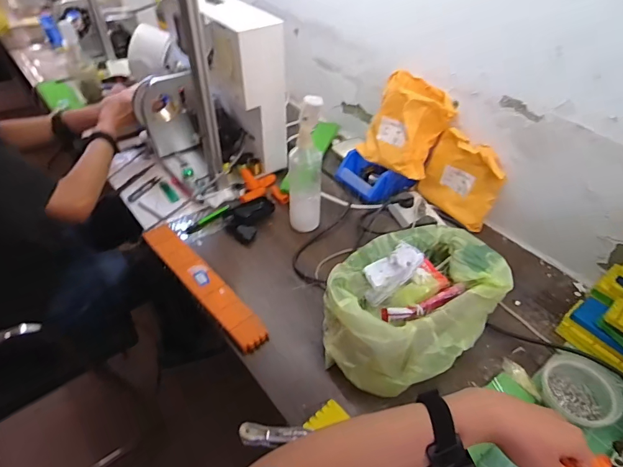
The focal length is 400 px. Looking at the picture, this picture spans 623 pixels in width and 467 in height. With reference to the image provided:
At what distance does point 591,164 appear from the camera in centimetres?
62.8

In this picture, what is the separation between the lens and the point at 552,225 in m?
0.724

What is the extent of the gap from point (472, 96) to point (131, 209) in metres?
0.734

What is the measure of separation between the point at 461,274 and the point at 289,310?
29.1 cm

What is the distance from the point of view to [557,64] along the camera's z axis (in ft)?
2.575

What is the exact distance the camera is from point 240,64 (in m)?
0.758

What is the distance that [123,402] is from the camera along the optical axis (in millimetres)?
1054

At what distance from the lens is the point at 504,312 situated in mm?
683

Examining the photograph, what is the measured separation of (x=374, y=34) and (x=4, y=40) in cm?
150.3

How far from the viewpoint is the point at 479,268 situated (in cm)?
60.4

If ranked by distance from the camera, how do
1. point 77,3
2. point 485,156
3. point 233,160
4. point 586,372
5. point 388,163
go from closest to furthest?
point 586,372
point 485,156
point 388,163
point 233,160
point 77,3

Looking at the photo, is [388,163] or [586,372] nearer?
[586,372]

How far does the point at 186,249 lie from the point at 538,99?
0.804m

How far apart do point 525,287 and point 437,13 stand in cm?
71.2

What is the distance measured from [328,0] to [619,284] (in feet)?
3.381

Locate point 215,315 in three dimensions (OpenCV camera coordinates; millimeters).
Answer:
(-155, 133, 656)

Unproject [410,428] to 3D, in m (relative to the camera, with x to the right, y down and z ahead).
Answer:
(0.097, 0.191, 0.393)

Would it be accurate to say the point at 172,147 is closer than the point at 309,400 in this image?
No

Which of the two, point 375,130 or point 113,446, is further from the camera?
point 113,446

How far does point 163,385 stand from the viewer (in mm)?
1151

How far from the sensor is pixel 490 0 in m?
0.876

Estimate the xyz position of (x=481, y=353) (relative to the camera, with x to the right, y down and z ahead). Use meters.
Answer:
(0.267, 0.189, 0.629)

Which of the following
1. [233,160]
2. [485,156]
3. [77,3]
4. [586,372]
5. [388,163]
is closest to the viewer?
[586,372]
